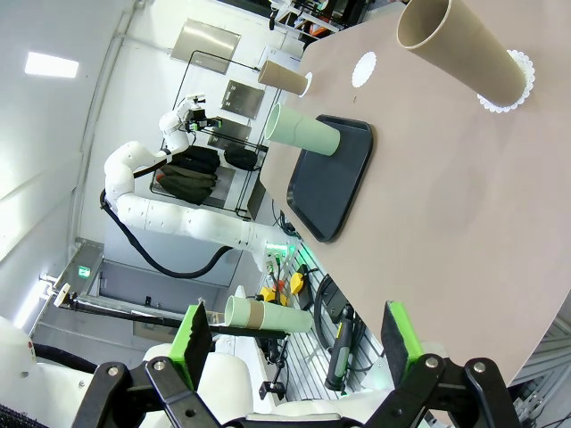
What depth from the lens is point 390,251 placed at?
48.3 centimetres

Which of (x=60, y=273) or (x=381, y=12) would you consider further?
(x=60, y=273)

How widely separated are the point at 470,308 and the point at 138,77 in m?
4.599

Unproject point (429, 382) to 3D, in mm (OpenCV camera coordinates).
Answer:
(43, 47, 82)

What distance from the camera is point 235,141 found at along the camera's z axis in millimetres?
4423

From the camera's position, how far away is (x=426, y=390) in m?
0.078

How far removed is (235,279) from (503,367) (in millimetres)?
4583

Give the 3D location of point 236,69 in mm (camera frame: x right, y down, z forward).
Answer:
(-685, -2130, 4086)

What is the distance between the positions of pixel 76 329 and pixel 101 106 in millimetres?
2925

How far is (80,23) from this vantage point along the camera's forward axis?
2469mm

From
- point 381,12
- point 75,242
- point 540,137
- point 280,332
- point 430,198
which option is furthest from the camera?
point 75,242

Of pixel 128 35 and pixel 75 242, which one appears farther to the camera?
pixel 75 242

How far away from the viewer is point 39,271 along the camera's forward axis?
10.320 feet

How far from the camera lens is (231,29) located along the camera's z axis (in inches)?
151.62

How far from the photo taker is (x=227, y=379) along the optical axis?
43.8 cm

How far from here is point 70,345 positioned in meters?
2.624

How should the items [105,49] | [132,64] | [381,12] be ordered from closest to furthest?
1. [381,12]
2. [105,49]
3. [132,64]

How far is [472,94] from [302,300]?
2.545 ft

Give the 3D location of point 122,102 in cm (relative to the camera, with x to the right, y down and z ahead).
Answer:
(-224.7, -167.2, 381.9)

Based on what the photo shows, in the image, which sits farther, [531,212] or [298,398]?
[298,398]

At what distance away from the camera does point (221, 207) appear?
4.779m

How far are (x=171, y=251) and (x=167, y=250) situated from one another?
0.066 metres

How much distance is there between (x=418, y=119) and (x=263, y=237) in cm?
78.1
